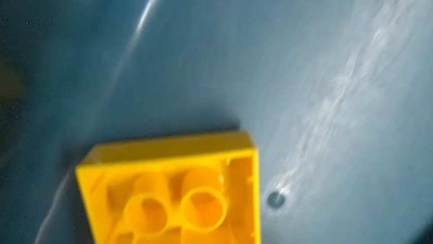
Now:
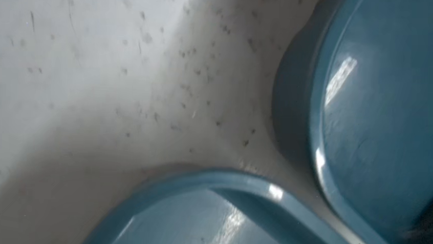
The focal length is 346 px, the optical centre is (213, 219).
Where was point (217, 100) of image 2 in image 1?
out of view
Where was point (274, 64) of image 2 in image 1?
out of view
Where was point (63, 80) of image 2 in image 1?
out of view
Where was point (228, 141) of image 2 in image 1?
out of view
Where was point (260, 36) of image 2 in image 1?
out of view
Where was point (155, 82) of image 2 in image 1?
out of view
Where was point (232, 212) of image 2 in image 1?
out of view
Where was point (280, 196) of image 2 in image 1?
out of view
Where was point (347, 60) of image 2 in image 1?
out of view
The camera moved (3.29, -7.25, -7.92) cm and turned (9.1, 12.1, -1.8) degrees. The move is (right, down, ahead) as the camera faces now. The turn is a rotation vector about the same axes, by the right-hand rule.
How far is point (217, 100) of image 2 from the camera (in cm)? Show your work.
Same point in image 1: out of view, so can't triangulate
Depth ≈ 16.7 cm
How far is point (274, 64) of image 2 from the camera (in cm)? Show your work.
Same point in image 1: out of view, so can't triangulate
Depth ≈ 16.8 cm
